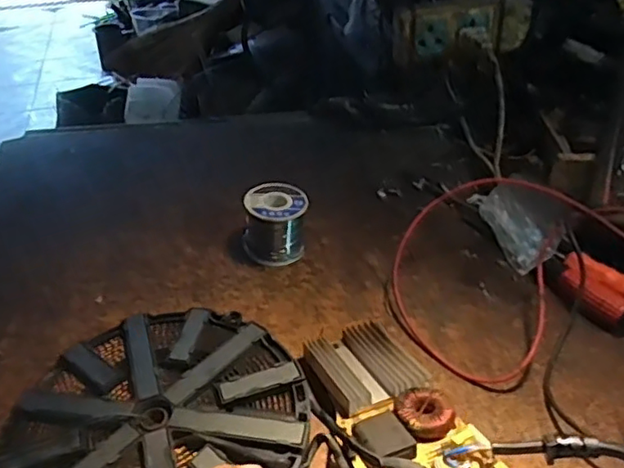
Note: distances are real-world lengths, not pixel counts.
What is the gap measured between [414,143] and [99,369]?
0.451 m

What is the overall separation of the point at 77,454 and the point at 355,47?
3.297 feet

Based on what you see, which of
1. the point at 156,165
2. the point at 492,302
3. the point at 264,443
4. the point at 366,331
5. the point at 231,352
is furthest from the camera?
the point at 156,165

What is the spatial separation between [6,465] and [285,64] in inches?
59.33

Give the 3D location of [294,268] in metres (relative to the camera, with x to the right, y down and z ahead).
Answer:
(-0.015, 0.030, 0.515)

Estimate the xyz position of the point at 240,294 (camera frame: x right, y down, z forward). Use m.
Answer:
(-0.058, 0.049, 0.484)

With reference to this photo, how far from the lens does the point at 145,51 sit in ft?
8.180

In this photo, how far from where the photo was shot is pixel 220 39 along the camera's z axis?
217.3 cm

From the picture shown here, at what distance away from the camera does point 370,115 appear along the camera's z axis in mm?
740

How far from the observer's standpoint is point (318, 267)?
0.517 meters

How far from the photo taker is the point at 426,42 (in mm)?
645

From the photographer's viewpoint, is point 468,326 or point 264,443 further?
point 468,326

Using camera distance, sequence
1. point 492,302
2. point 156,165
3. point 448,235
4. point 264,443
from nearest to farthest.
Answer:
point 264,443 → point 492,302 → point 448,235 → point 156,165

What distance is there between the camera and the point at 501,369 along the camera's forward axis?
1.440 ft

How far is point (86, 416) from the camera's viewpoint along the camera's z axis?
35.3 cm

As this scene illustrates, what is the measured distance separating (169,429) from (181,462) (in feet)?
0.068

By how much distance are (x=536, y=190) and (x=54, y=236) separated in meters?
0.418

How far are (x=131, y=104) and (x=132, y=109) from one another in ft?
0.117

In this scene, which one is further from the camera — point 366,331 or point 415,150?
point 415,150

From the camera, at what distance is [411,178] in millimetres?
639

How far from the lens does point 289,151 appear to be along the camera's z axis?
681 mm

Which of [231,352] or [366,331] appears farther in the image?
[366,331]

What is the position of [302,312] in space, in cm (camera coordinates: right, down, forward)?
(-0.8, 6.2, 47.0)
